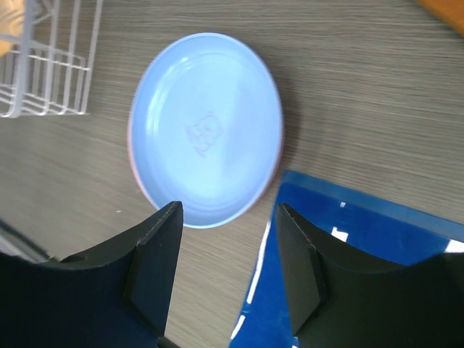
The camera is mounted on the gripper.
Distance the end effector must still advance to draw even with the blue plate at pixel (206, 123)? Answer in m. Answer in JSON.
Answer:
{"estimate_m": 0.157}
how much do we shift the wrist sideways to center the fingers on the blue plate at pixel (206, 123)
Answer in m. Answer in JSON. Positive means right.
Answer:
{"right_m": -0.026}
